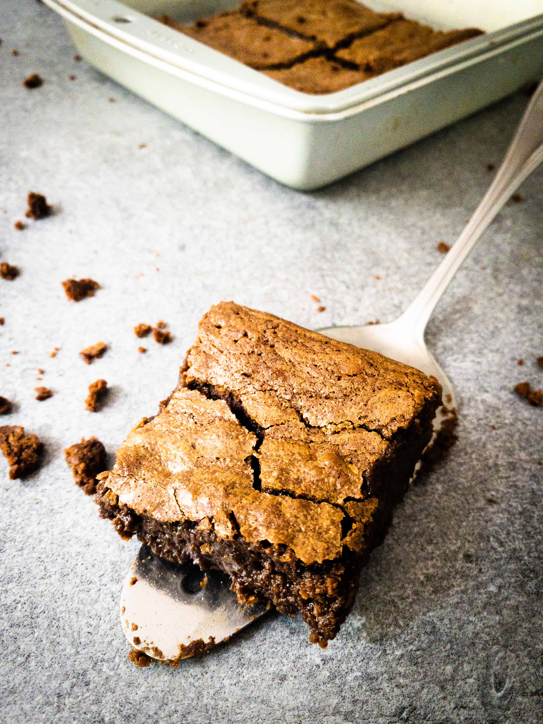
**which of the chocolate crumb on counter at (86, 463) and the brownie square at (274, 461) does the camera see from farther away**
The chocolate crumb on counter.

**Estimate the brownie square at (274, 461)'s real width, not how big it looks in the image. Report lengths in cm.**
Roughly 7 centimetres.

**How wide is the chocolate crumb on counter at (86, 463) where the fingers would close on it, in cm?**
Roughly 1 centimetre.

